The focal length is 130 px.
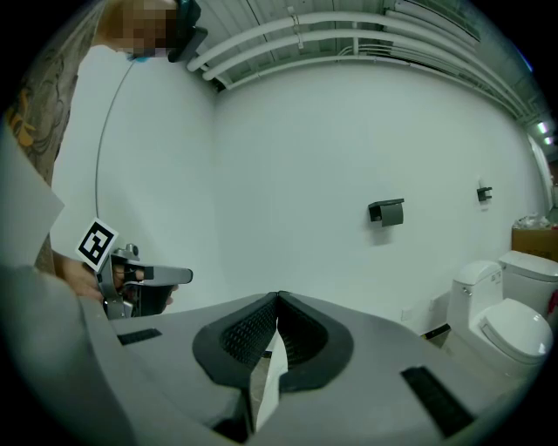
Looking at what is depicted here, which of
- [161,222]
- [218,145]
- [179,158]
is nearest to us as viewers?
[161,222]

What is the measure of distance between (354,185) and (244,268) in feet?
2.981

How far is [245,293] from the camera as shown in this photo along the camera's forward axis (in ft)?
2.949

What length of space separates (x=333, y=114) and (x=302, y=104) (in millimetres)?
266

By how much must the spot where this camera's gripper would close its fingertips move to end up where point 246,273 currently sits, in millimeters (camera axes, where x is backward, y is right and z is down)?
(-794, -230, 308)

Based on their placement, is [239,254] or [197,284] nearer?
[197,284]

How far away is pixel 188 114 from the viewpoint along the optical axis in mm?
748

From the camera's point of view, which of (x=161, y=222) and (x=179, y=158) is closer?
(x=161, y=222)

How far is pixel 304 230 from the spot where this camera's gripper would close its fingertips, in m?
0.699

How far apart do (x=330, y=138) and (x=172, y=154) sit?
1.039m

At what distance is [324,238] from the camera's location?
74.8 centimetres

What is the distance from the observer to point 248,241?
903mm

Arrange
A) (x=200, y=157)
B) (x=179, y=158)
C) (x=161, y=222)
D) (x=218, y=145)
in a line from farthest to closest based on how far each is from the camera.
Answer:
1. (x=218, y=145)
2. (x=200, y=157)
3. (x=179, y=158)
4. (x=161, y=222)

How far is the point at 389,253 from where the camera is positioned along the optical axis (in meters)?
0.624

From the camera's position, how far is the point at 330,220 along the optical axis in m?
0.741

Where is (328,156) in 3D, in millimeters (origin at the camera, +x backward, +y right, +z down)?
(-754, 311, -429)

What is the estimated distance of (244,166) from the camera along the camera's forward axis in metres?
0.940

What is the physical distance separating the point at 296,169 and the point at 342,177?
0.966 feet

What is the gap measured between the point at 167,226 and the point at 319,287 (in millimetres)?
963

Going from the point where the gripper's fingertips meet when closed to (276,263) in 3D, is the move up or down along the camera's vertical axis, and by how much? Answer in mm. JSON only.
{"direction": "down", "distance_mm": 205}

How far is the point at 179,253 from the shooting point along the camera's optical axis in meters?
0.654

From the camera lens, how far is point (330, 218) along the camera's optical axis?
2.433 ft

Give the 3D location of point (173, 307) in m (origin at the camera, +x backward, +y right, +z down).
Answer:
(-0.536, -0.585, 0.459)

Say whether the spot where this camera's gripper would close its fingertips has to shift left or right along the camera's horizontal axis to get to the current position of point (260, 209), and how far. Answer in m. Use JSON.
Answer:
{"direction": "left", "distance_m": 0.122}

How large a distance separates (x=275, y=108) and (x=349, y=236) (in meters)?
1.129

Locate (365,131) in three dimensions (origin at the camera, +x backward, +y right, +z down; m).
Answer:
(-0.676, 0.574, -0.612)
